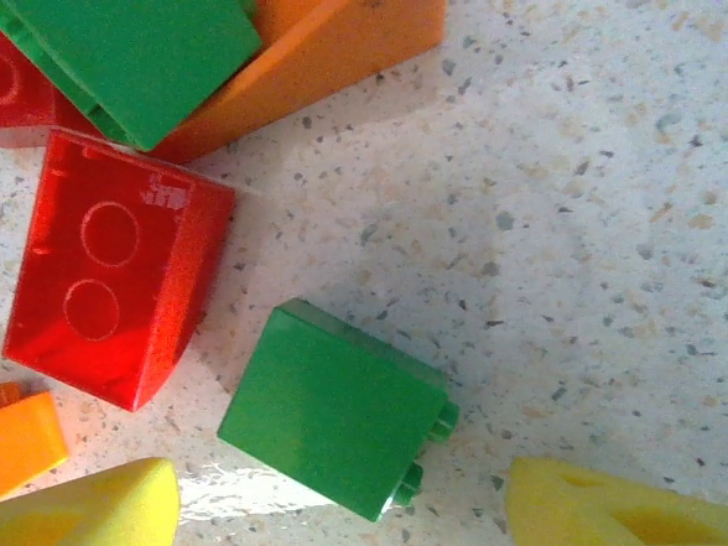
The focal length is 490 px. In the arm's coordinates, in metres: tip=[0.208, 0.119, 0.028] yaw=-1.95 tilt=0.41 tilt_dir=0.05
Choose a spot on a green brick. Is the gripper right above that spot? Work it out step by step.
Green brick: pixel (329, 424)
Spot straight below the gripper: (345, 469)
Gap right in the image ≈ -0.004 m
Gap up in the image ≈ 0.009 m
Image right, in the arm's axes = (cos(yaw), sin(yaw)) = (cos(-1.95), sin(-1.95)) = (-0.370, -0.929)
Image up, in the arm's axes = (-sin(yaw), cos(yaw)) = (0.929, -0.370)
Move = gap right × image right + gap up × image up = -0.004 × (-0.370, -0.929) + 0.009 × (0.929, -0.370) = (0.010, 0.000) m
Goal = tip + move = (0.208, 0.119) + (0.010, 0.000) = (0.218, 0.119) m
Distance to move = √(0.010² + 0.000²) = 0.010 m
Lined up (within 0.02 m)? 0.010 < 0.02, so yes
